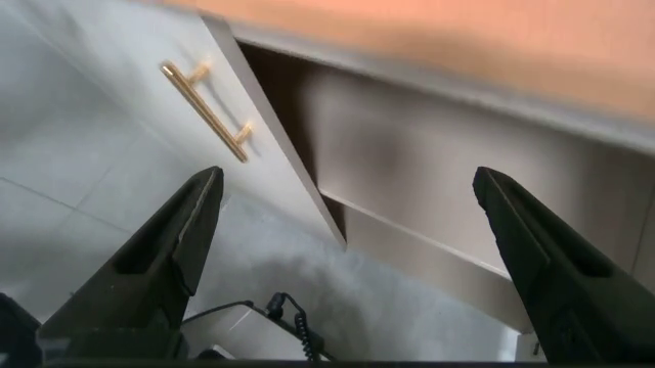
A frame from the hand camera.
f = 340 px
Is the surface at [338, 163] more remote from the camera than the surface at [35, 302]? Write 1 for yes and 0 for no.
0
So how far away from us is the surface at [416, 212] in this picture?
I'd say 44.7 cm.
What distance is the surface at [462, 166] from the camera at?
Its depth is about 45.4 cm.
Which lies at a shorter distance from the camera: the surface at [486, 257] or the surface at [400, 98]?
The closer one is the surface at [486, 257].
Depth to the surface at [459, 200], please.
Maybe 44.1 cm.
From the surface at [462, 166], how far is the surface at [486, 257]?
I'd say 12.4 cm.
